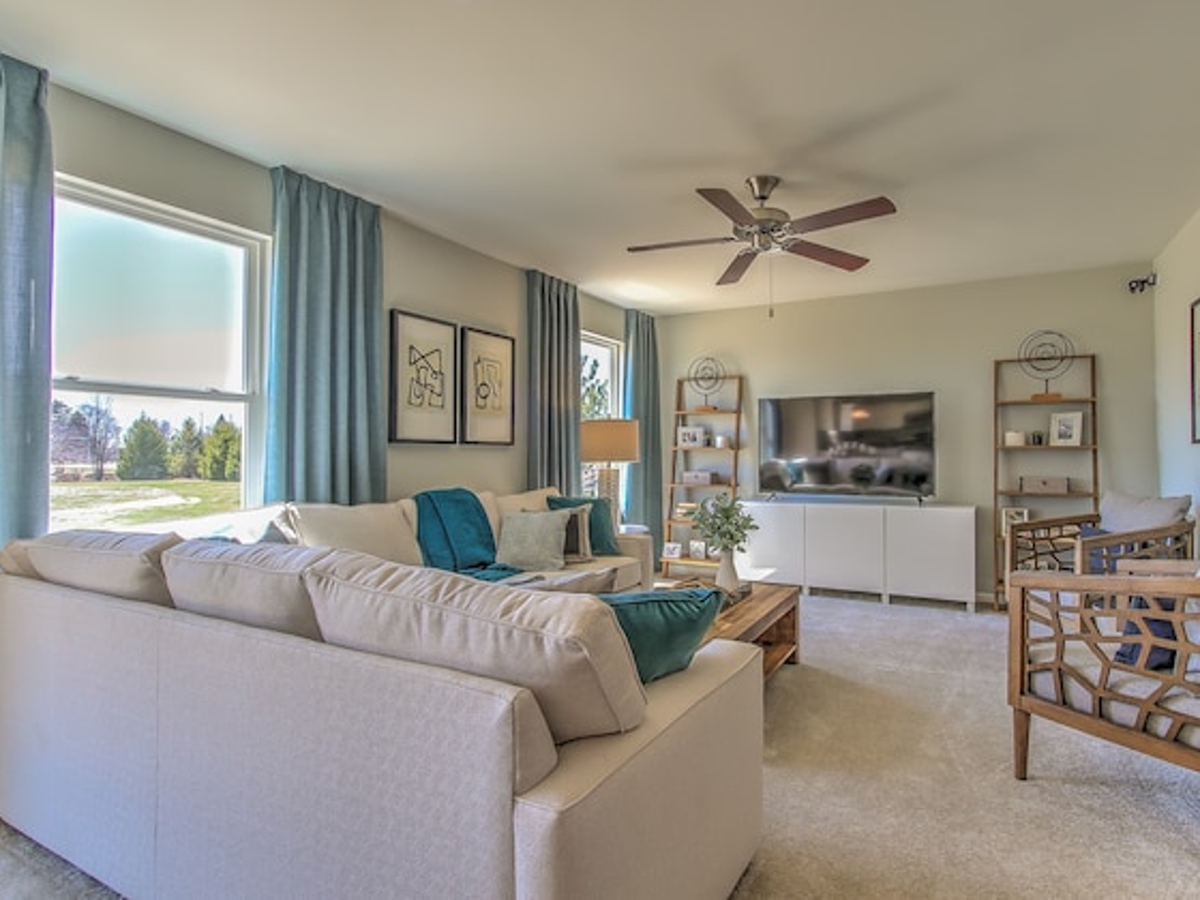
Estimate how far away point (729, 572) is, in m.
3.320
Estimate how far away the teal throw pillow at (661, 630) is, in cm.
142.6
